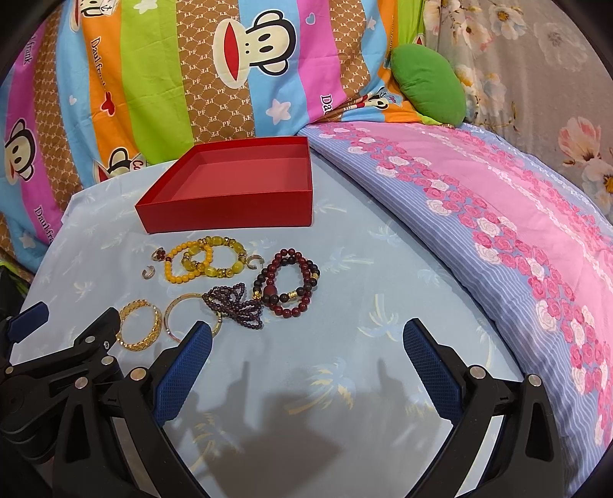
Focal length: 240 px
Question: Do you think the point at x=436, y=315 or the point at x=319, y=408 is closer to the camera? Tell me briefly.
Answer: The point at x=319, y=408, it seems.

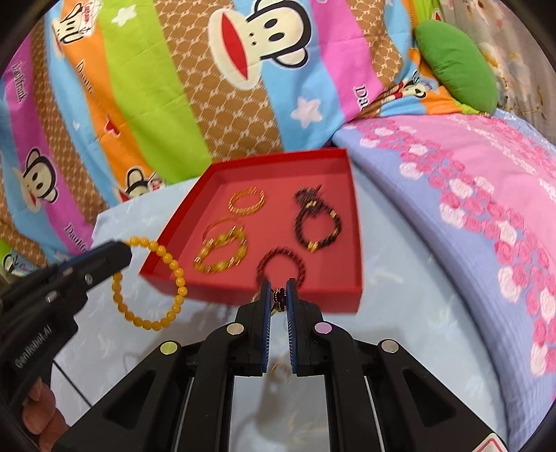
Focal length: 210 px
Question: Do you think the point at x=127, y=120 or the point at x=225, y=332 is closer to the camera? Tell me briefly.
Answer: The point at x=225, y=332, it seems.

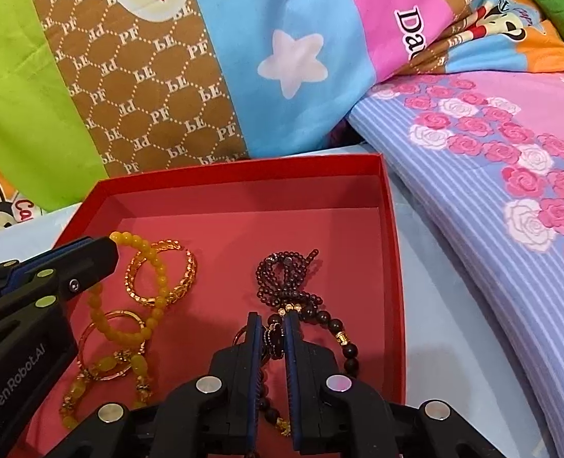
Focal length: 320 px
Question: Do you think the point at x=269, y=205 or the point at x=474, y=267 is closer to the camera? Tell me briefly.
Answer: The point at x=474, y=267, it seems.

